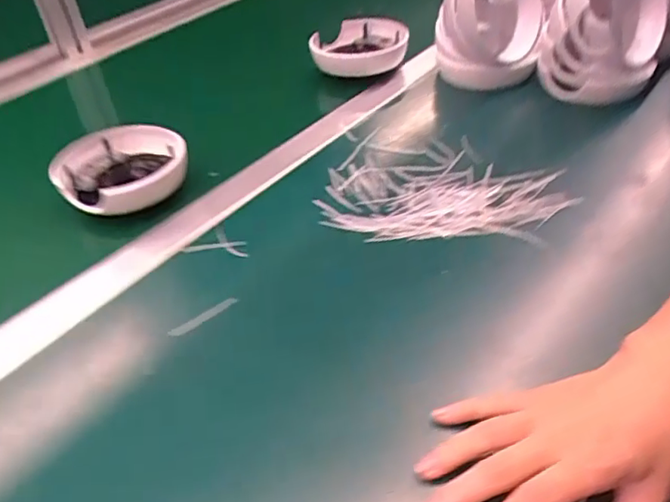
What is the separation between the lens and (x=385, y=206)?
520 millimetres

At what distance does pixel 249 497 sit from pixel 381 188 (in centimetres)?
38.8

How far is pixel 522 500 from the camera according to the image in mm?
290

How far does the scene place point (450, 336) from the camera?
0.653 metres

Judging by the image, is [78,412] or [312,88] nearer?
[78,412]

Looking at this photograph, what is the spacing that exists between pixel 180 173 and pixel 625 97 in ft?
1.597

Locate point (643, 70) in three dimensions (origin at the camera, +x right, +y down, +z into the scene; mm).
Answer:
(335, -196, 651)

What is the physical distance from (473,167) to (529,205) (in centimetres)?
7.4

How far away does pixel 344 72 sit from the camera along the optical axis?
28.91 inches

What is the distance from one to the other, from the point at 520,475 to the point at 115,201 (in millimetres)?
388

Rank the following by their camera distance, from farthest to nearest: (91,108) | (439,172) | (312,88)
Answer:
(91,108)
(312,88)
(439,172)

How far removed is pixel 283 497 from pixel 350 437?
0.108 metres

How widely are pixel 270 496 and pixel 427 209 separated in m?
0.390

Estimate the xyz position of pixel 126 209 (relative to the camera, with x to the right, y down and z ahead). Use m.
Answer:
(-0.185, -0.037, 0.526)

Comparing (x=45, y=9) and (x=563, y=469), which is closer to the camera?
(x=563, y=469)

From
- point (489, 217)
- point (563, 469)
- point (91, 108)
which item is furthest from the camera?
point (91, 108)

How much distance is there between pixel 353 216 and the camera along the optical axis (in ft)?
1.679

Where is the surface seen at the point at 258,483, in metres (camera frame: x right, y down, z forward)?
(-0.086, 0.262, 0.660)

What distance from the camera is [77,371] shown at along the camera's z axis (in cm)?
48.2

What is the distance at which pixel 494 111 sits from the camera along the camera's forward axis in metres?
0.672

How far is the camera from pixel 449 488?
303 millimetres

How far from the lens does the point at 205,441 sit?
23.58 inches

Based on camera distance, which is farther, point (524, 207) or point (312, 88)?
point (312, 88)
